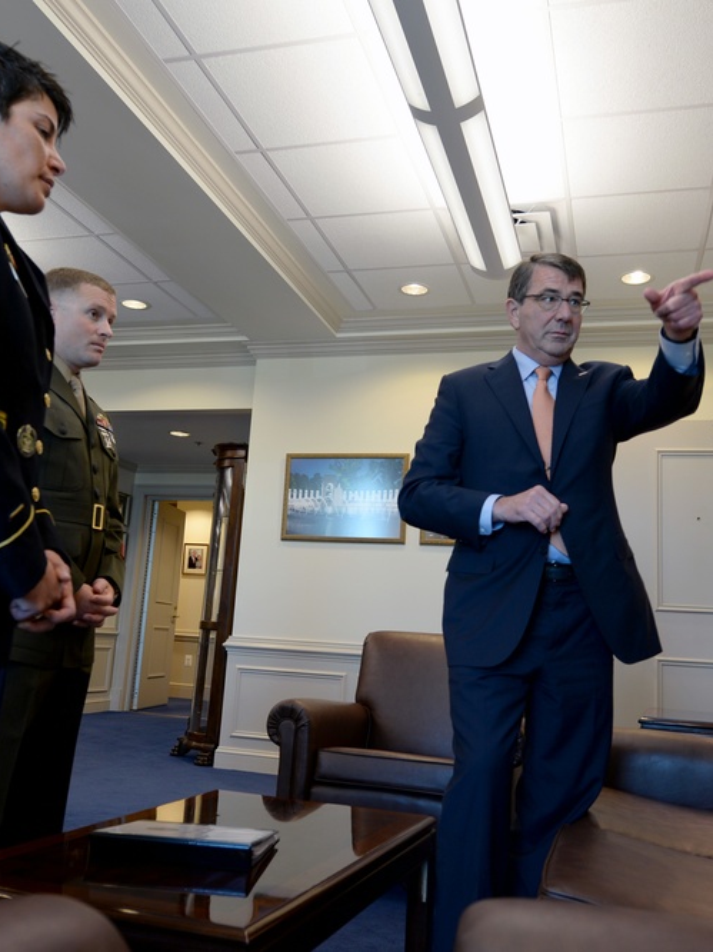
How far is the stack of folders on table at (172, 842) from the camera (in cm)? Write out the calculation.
Endpoints: (89, 838), (270, 850)
Actual size ≈ 30.0 cm
Size in pixels = √((270 − 89)² + (850 − 838)²) = 181 px
Focal length ≈ 870 px
Depth = focal length × actual size / size in pixels = 870 × 30.0 / 181 = 144.2 cm
